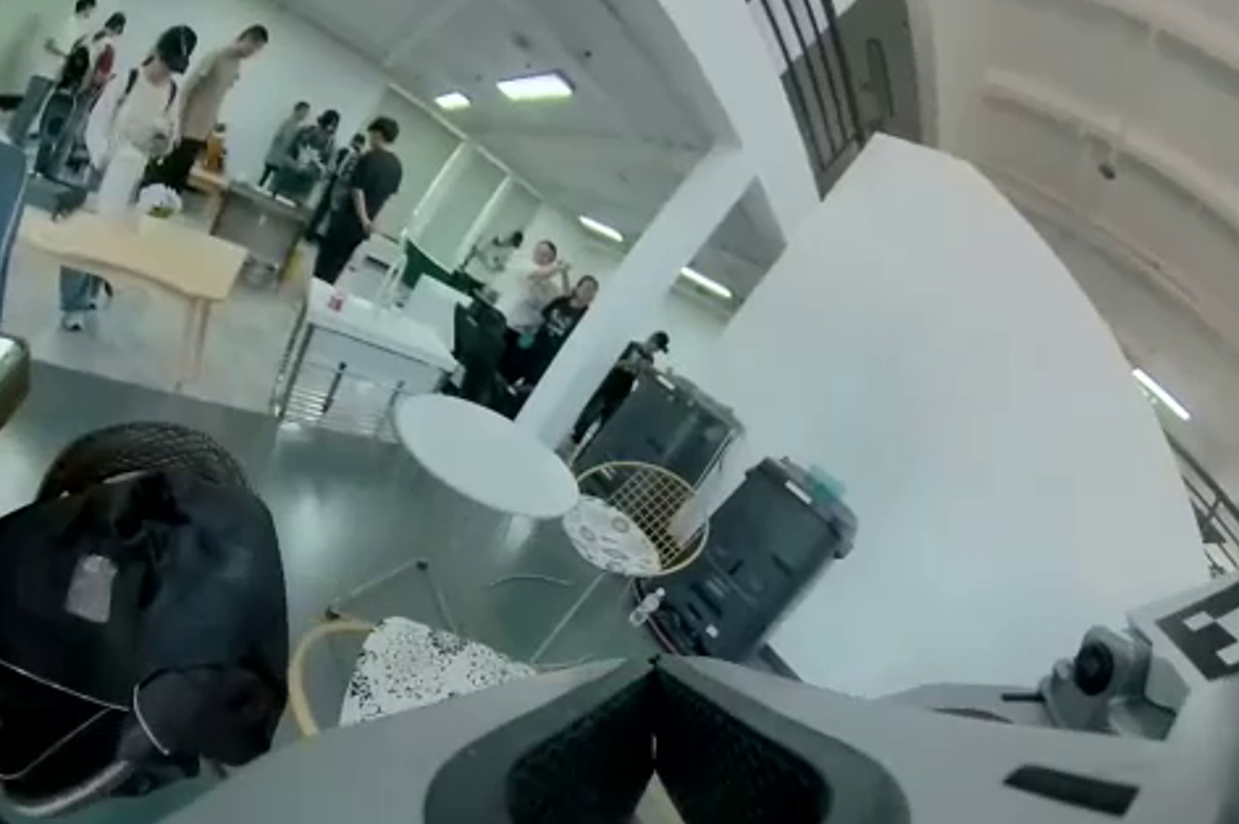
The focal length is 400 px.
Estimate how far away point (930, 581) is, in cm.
217.8
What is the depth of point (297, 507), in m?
1.146
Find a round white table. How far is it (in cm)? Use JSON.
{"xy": [486, 457], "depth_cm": 91.4}
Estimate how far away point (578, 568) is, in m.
2.120
